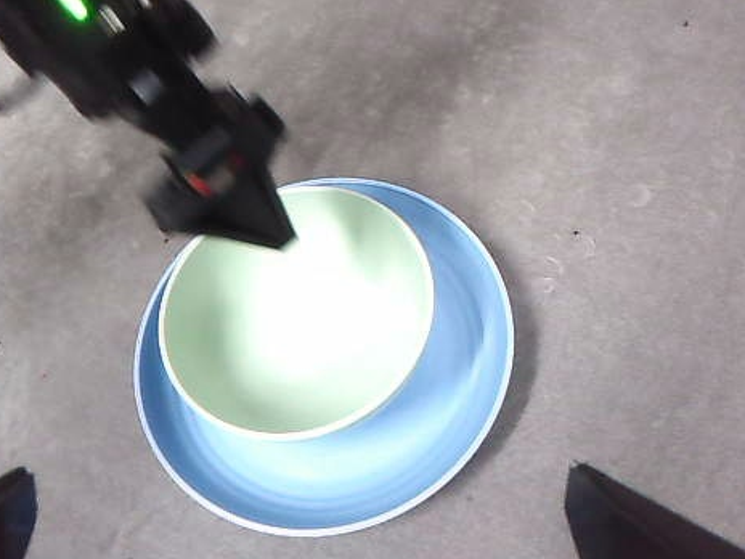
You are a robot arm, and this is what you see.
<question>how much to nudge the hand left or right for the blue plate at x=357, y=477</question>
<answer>28 millimetres to the right.</answer>
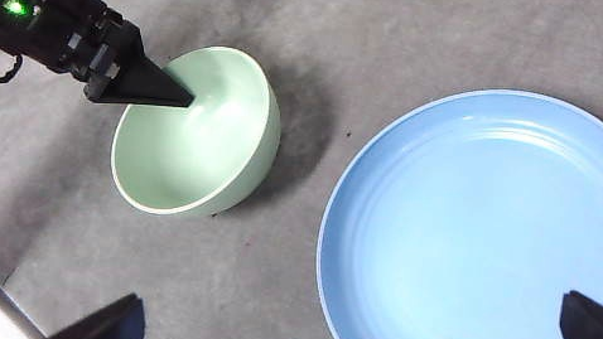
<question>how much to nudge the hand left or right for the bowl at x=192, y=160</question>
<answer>128 millimetres to the left.</answer>
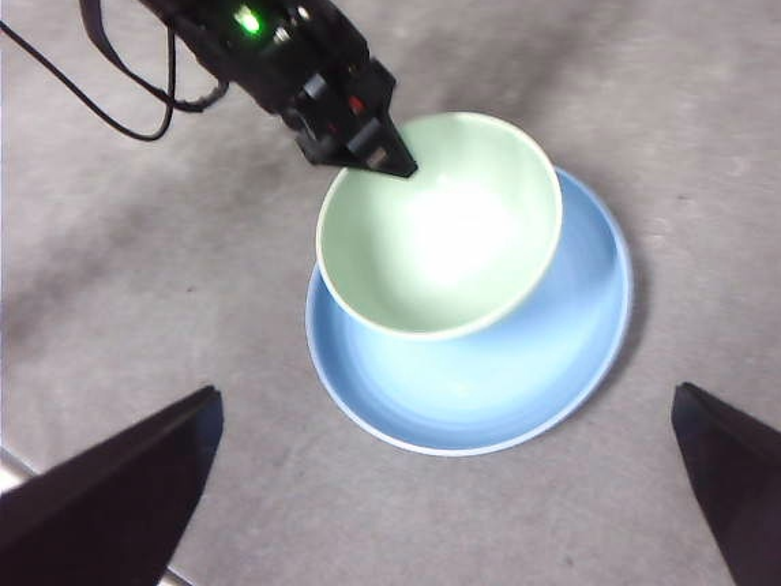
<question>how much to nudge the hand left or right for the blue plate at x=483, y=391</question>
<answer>21 millimetres to the right.</answer>
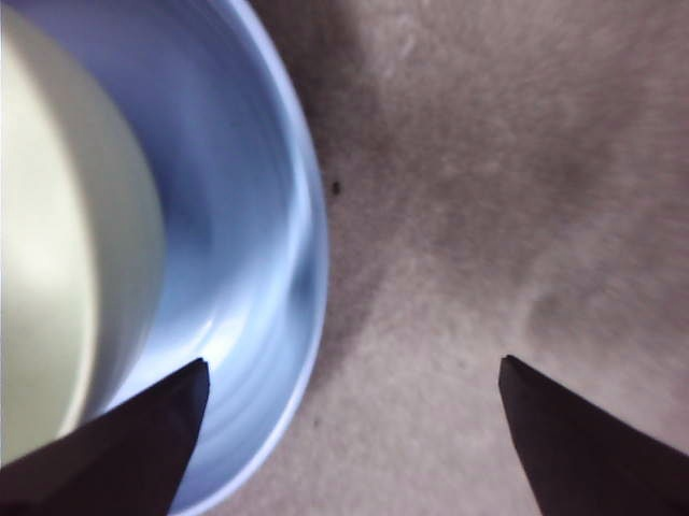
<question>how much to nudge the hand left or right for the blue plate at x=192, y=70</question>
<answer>50 millimetres to the left.</answer>
